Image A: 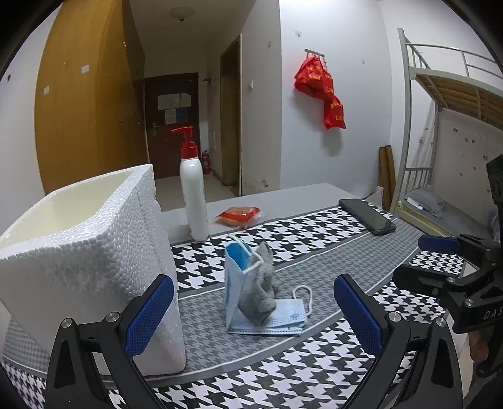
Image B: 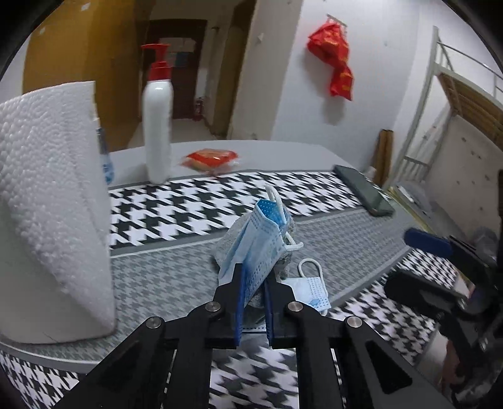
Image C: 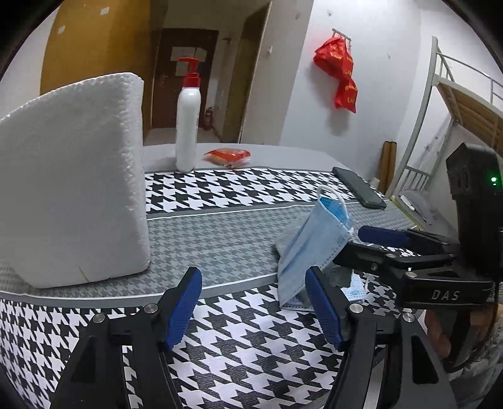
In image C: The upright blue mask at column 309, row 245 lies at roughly 14.2cm from the camera.
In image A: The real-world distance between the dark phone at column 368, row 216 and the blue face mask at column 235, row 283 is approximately 37.7cm.
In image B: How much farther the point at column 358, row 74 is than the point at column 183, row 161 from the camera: 77.6cm.
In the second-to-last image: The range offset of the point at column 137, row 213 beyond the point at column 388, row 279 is 12.7cm.
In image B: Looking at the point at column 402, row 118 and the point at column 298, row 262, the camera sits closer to the point at column 298, row 262.
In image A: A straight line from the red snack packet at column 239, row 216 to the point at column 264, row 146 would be 131.8cm long.
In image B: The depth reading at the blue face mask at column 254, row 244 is 10.8cm.
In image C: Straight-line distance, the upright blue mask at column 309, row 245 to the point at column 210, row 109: 378.4cm.
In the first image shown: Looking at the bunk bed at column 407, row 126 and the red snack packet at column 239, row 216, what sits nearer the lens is the red snack packet.
